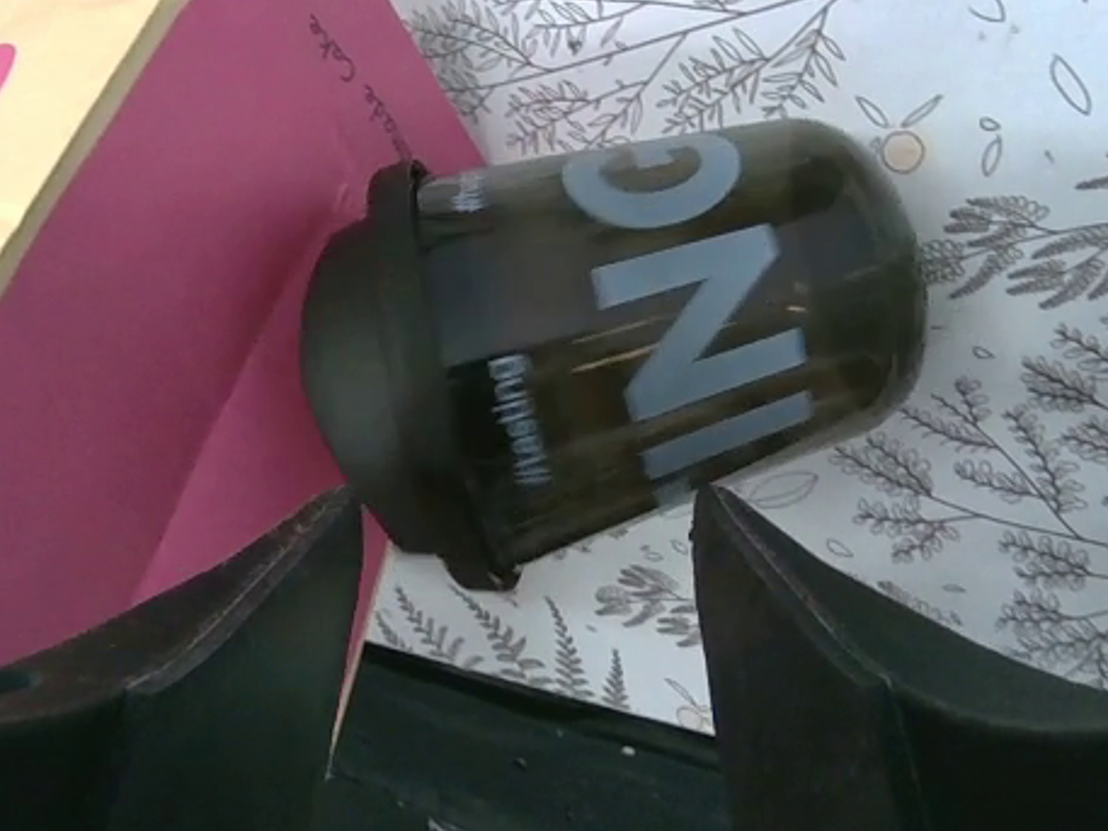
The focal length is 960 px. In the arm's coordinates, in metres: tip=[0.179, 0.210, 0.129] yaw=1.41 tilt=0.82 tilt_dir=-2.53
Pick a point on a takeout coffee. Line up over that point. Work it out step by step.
Takeout coffee: pixel (551, 342)
Spot straight below the gripper: (583, 477)
Gap right in the picture ≈ -0.006 m
Gap up in the picture ≈ 0.022 m
Picture right, in the arm's axes = (cos(yaw), sin(yaw)) = (cos(1.41), sin(1.41)) = (0.160, 0.987)
Picture up, in the arm's axes = (-sin(yaw), cos(yaw)) = (-0.987, 0.160)
Move = gap right × picture right + gap up × picture up = -0.006 × (0.160, 0.987) + 0.022 × (-0.987, 0.160) = (-0.023, -0.002) m
Target = tip + move = (0.179, 0.210) + (-0.023, -0.002) = (0.156, 0.208) m
Length of the move = √((-0.023)² + (-0.002)²) = 0.023 m
Lined up already (within 0.02 m)? 0.023 ≥ 0.02, so no
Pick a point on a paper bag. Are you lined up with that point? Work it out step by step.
Paper bag: pixel (73, 124)
Spot straight below the gripper: (583, 477)
Gap right in the picture ≈ -0.071 m
Gap up in the picture ≈ 0.057 m
Picture right, in the arm's axes = (cos(yaw), sin(yaw)) = (cos(1.41), sin(1.41)) = (0.160, 0.987)
Picture up, in the arm's axes = (-sin(yaw), cos(yaw)) = (-0.987, 0.160)
Move = gap right × picture right + gap up × picture up = -0.071 × (0.160, 0.987) + 0.057 × (-0.987, 0.160) = (-0.068, -0.061) m
Target = tip + move = (0.179, 0.210) + (-0.068, -0.061) = (0.111, 0.149) m
Length of the move = √((-0.068)² + (-0.061)²) = 0.091 m
Lined up (within 0.02 m)? 0.091 ≥ 0.02, so no
